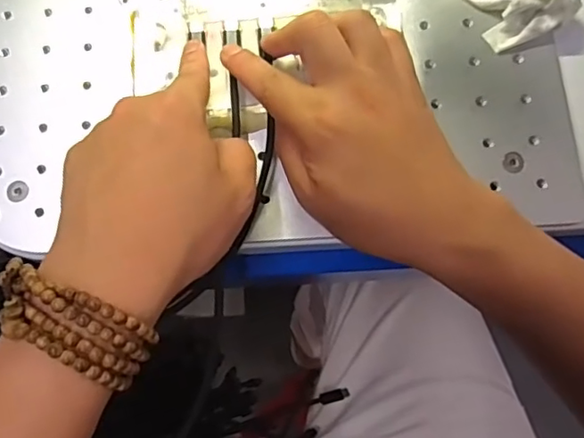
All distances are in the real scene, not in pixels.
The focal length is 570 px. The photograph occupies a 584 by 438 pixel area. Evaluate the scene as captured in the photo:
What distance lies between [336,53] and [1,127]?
0.635 ft

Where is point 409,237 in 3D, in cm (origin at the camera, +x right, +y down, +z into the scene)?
(5.3, 0.8, 26.9)

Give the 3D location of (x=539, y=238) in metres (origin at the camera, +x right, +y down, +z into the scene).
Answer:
(0.116, 0.009, 0.284)

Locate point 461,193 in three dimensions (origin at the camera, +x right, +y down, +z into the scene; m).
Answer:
(0.077, -0.012, 0.270)

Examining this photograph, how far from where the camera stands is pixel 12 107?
31.7 cm

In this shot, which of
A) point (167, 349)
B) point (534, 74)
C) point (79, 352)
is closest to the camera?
point (79, 352)

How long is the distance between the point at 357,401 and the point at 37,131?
33.4 centimetres

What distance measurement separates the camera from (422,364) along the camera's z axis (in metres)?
0.506

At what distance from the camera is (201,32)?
317 mm

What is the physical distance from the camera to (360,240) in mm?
279

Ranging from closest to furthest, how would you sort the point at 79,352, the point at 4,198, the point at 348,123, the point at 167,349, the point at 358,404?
the point at 79,352
the point at 348,123
the point at 4,198
the point at 358,404
the point at 167,349

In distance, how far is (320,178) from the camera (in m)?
0.270

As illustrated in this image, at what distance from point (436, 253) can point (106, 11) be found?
0.235 meters

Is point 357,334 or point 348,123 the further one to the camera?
point 357,334

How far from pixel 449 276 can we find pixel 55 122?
0.229 meters

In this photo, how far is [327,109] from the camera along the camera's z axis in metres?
0.268

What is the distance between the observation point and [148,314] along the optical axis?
0.216m

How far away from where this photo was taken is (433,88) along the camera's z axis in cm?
33.4

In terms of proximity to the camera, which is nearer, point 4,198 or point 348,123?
point 348,123

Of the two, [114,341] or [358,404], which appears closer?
[114,341]

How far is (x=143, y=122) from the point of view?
235mm

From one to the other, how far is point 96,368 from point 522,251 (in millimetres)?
192

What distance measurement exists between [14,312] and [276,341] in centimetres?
82.1
